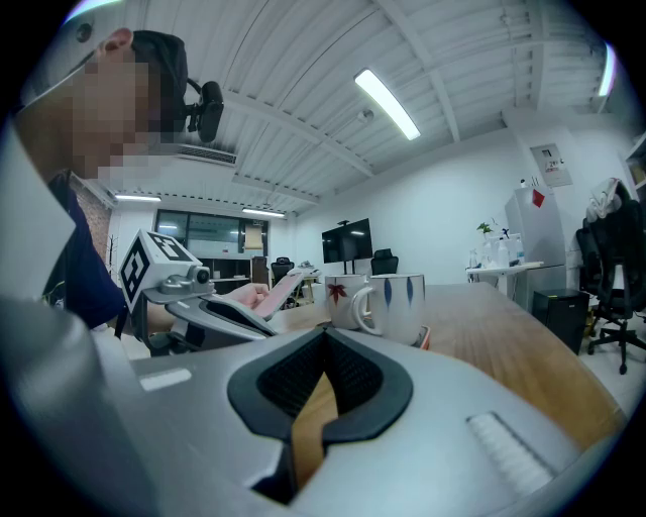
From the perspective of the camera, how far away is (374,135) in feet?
7.007

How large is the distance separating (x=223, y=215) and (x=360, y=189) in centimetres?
422.8

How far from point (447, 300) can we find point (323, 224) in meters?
3.878

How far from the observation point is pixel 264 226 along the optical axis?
4.921 meters

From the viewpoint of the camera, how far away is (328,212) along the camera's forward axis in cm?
402.6

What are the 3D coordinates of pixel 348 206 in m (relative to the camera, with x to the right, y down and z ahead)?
(0.540, -1.129, 3.520)

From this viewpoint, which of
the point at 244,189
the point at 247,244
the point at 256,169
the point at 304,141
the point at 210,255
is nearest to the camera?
the point at 210,255

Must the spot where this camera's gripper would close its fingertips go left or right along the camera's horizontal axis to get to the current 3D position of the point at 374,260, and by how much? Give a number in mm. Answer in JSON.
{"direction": "right", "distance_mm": 893}

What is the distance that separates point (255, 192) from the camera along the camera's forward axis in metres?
3.785

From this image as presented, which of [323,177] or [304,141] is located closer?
[304,141]

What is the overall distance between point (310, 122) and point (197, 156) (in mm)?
1861

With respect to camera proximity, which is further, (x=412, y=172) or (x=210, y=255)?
(x=412, y=172)

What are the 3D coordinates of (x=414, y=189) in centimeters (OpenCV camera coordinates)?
(160.3, -117.0, 241.6)

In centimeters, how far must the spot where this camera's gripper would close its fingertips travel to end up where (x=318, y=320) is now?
27.1

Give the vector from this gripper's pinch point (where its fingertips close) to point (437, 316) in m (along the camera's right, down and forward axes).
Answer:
(0.273, 0.098, 0.193)

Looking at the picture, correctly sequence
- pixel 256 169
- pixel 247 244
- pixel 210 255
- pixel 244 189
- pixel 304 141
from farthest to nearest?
pixel 247 244 > pixel 244 189 > pixel 256 169 > pixel 304 141 > pixel 210 255

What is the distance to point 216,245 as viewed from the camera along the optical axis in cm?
409.8

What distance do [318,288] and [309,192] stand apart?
2627mm

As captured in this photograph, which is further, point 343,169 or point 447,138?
point 343,169

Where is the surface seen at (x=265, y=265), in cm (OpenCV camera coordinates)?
(-86.0, 16.3, 207.8)

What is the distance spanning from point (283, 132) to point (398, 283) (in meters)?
2.834

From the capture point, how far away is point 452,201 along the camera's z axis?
193.3 centimetres

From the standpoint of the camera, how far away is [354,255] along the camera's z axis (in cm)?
285.8

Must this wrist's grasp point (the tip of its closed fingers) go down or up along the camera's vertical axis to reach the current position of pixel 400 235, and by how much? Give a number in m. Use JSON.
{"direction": "up", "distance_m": 0.379}

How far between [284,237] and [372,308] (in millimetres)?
5118

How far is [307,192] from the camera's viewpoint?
408.6 centimetres

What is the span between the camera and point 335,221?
380.3cm
